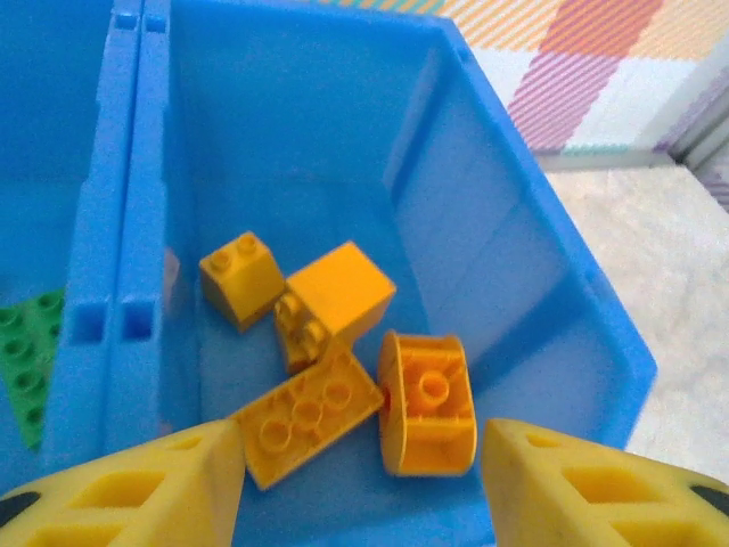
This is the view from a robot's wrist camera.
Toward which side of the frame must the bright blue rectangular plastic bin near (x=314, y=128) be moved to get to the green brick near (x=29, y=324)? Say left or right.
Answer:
Left.
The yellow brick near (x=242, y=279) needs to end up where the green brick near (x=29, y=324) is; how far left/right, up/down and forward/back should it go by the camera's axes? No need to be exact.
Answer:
Left 3 inches, down 1 inch, back 1 inch.
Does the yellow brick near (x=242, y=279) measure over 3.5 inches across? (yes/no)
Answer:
No.
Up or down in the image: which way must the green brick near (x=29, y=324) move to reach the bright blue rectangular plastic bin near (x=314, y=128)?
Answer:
Up.
